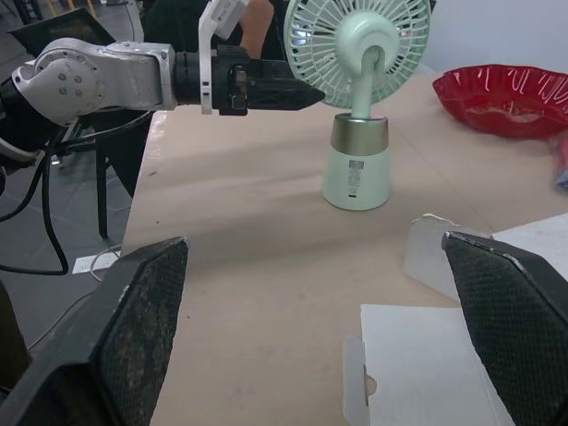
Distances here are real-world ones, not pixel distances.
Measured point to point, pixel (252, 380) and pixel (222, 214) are 0.203 meters apart.
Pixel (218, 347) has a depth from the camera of 0.287 meters.
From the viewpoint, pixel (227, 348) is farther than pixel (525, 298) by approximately 0.218 meters.
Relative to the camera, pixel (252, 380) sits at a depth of 0.264 meters.
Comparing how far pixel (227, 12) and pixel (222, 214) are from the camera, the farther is pixel (222, 214).
